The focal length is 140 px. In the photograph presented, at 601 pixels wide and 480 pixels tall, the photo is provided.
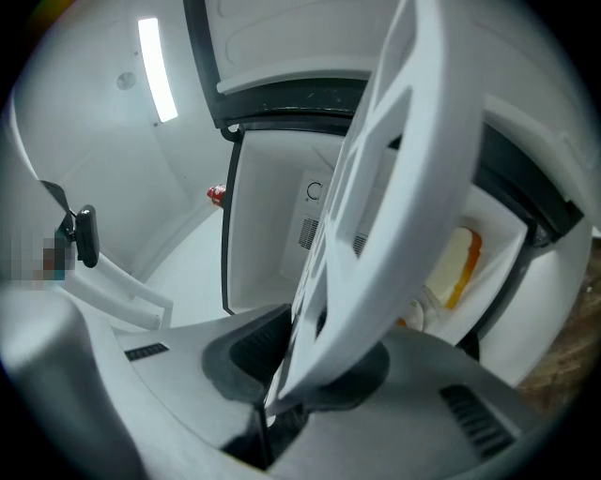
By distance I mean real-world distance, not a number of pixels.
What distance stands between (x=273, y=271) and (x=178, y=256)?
1343 millimetres

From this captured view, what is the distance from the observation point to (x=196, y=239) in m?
1.274

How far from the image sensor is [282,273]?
46.8cm

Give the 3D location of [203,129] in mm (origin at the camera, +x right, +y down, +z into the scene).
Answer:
(-1391, -1549, 1461)

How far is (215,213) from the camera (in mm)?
1513

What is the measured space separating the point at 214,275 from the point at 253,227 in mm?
979

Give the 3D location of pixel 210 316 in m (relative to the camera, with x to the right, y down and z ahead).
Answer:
(-0.620, 0.527, 0.799)

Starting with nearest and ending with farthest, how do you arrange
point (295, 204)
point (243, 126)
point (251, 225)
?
point (243, 126), point (251, 225), point (295, 204)

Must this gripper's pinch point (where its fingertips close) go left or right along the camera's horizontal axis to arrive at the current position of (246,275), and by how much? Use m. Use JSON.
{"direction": "left", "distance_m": 0.126}

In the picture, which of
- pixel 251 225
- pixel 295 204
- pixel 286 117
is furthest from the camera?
pixel 295 204

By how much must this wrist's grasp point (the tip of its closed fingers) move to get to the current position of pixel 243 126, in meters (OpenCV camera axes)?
(-0.077, -0.217, 0.057)

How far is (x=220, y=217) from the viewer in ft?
4.748

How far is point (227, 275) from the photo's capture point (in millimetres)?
274

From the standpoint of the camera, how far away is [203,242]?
124.0 cm

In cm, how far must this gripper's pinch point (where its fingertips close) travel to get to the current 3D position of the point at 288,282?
35.4

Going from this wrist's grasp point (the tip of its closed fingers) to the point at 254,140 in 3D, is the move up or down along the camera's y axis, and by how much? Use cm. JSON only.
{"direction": "up", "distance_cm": 20.6}

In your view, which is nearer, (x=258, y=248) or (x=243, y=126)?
(x=243, y=126)

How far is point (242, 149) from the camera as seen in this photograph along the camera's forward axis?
0.190 m

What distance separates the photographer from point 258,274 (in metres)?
0.367

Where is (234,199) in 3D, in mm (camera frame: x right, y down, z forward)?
(-113, -67, 218)

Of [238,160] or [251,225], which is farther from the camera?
[251,225]

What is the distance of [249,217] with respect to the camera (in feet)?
0.864

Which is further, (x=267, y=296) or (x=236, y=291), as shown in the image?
(x=267, y=296)

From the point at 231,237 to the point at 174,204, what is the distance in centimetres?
214.5

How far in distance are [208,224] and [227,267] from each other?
57.12 inches

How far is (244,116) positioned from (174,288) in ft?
4.680

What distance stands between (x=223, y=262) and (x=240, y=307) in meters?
0.131
